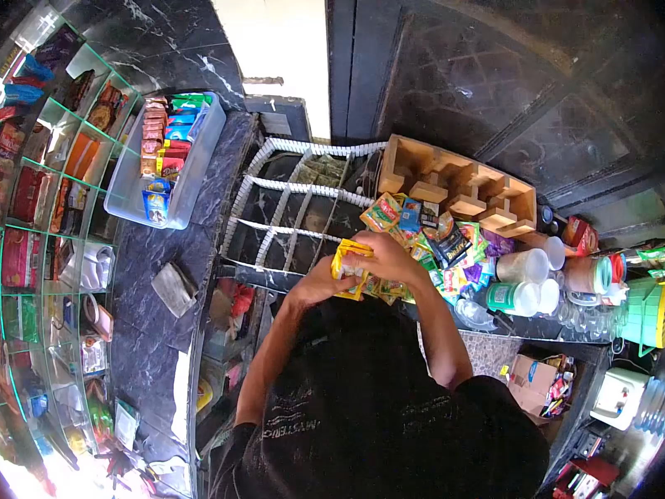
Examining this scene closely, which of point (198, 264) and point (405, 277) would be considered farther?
point (198, 264)

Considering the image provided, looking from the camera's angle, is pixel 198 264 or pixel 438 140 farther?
pixel 438 140

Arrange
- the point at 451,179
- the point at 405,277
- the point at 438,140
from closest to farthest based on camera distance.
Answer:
1. the point at 405,277
2. the point at 438,140
3. the point at 451,179

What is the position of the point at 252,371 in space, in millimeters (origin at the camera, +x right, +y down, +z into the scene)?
(-141, 217, 400)

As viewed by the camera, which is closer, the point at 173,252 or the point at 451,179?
the point at 173,252

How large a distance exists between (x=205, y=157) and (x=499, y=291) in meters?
0.842

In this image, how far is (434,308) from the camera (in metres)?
0.402

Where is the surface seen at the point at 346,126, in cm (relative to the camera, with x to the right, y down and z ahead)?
(3.8, -31.3, 59.6)

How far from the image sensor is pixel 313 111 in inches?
20.73

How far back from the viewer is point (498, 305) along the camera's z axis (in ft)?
1.971

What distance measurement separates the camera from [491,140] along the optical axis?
0.468 meters

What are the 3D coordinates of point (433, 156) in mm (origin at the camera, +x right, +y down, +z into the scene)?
(252, -230, 569)

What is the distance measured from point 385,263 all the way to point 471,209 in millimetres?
325

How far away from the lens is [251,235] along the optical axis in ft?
2.244

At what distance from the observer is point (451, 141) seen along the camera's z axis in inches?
24.52

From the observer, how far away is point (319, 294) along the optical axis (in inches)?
17.71

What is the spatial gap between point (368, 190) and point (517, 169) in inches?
17.94

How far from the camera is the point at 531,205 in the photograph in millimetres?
561

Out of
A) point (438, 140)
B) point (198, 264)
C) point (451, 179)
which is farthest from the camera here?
point (451, 179)

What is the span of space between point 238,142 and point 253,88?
13.5 cm

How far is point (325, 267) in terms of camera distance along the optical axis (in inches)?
18.74

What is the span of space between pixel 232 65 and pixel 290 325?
53.4 cm

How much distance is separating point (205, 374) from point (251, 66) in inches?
46.04
